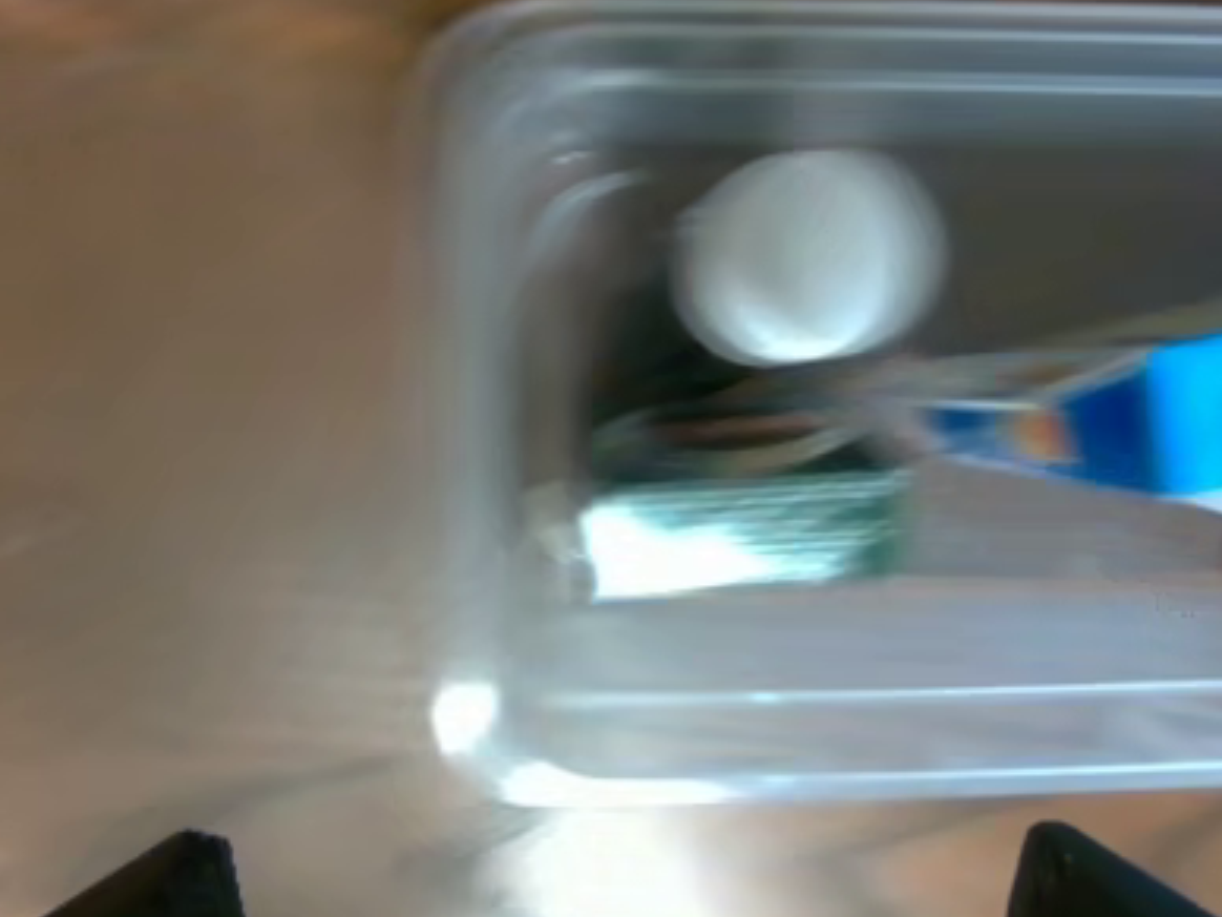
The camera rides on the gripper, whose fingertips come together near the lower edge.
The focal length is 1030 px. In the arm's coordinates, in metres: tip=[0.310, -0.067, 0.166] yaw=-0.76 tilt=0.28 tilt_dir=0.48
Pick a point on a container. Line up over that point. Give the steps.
Container: at (1129, 140)
Going straight down, the gripper lands at: (533, 518)
Offset right in the image ≈ 0.152 m
Offset up in the image ≈ 0.099 m
Image right, in the arm's axes = (cos(yaw), sin(yaw)) = (cos(-0.76), sin(-0.76)) = (0.725, -0.689)
Image up, in the arm's axes = (-sin(yaw), cos(yaw)) = (0.689, 0.725)
Move = offset right × image right + offset up × image up = 0.152 × (0.725, -0.689) + 0.099 × (0.689, 0.725) = (0.178, -0.033) m
Goal = tip + move = (0.310, -0.067) + (0.178, -0.033) = (0.488, -0.100) m
Distance to move = √(0.178² + (-0.033)²) = 0.181 m
Already lined up (within 0.02 m)? 0.181 ≥ 0.02, so no
